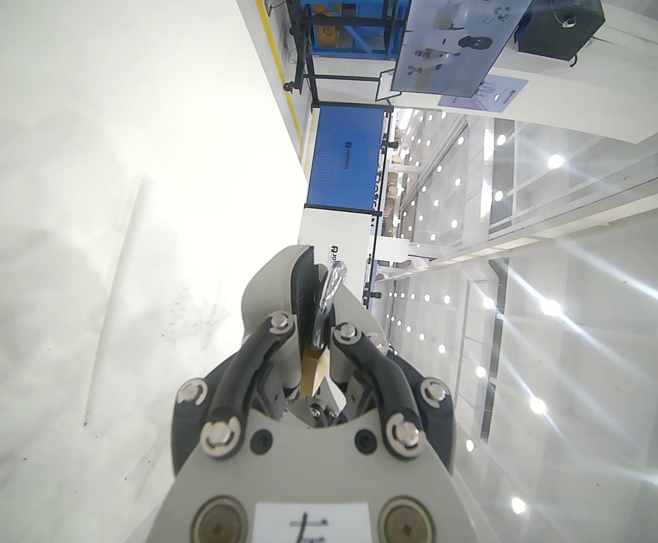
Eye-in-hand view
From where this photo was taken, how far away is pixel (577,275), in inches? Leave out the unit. 180.5
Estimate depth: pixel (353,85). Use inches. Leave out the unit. 116.1
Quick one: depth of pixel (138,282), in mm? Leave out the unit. 201
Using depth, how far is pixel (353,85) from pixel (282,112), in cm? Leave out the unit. 125.4
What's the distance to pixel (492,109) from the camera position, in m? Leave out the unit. 2.997
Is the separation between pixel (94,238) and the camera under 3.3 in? No.
